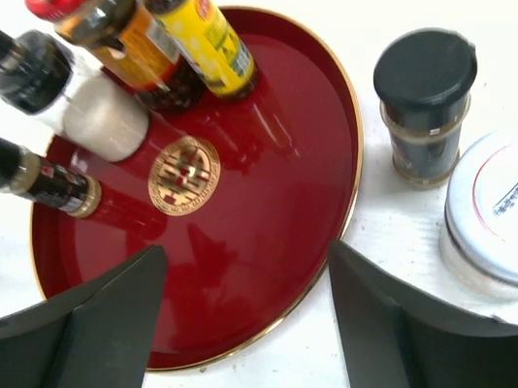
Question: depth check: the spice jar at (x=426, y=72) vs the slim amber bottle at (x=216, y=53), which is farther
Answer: The slim amber bottle

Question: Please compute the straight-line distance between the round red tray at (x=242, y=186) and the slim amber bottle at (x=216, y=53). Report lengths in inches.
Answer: 3.9 in

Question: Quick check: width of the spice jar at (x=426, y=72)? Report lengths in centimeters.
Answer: 4.0 cm

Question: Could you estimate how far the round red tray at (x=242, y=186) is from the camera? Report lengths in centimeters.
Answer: 29.4 cm

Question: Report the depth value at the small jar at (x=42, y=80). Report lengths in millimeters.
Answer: 261 mm

